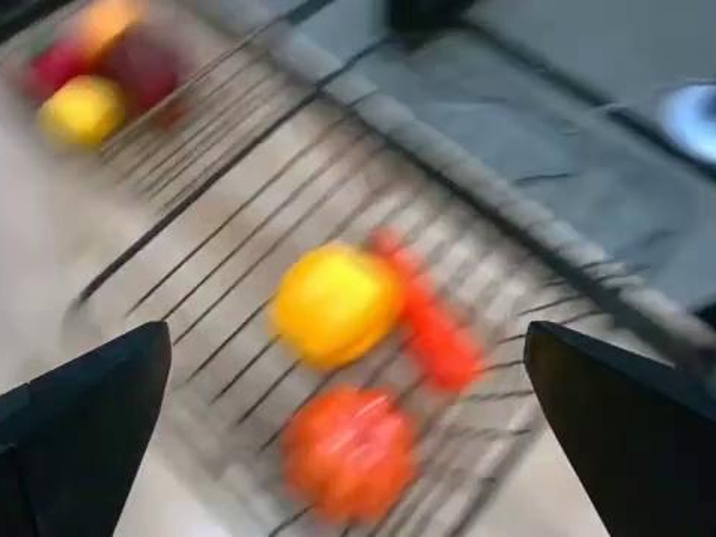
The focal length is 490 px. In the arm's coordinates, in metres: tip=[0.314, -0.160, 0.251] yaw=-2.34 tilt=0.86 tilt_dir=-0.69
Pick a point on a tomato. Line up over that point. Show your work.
Tomato: at (348, 437)
Going straight down, the gripper lands at: (364, 459)
Gap right in the picture ≈ -0.009 m
Gap up in the picture ≈ 0.012 m
Picture right, in the arm's axes = (cos(yaw), sin(yaw)) = (cos(-2.34), sin(-2.34)) = (-0.696, -0.718)
Picture up, in the arm's axes = (-sin(yaw), cos(yaw)) = (0.718, -0.696)
Move = gap right × picture right + gap up × picture up = -0.009 × (-0.696, -0.718) + 0.012 × (0.718, -0.696) = (0.015, -0.002) m
New position = tip + move = (0.314, -0.160) + (0.015, -0.002) = (0.329, -0.162) m
Length of the move = √(0.015² + (-0.002)²) = 0.015 m
Already lined up (within 0.02 m)? 0.015 < 0.02, so yes
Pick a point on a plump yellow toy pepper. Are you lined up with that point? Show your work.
Plump yellow toy pepper: at (82, 112)
Going straight down, the gripper lands at: (364, 459)
Gap right in the picture ≈ -0.240 m
Gap up in the picture ≈ 0.291 m
Picture right, in the arm's axes = (cos(yaw), sin(yaw)) = (cos(-2.34), sin(-2.34)) = (-0.696, -0.718)
Picture up, in the arm's axes = (-sin(yaw), cos(yaw)) = (0.718, -0.696)
Move = gap right × picture right + gap up × picture up = -0.240 × (-0.696, -0.718) + 0.291 × (0.718, -0.696) = (0.376, -0.030) m
New position = tip + move = (0.314, -0.160) + (0.376, -0.030) = (0.690, -0.190) m
Length of the move = √(0.376² + (-0.030)²) = 0.377 m
Lined up (within 0.02 m)? 0.377 ≥ 0.02, so no
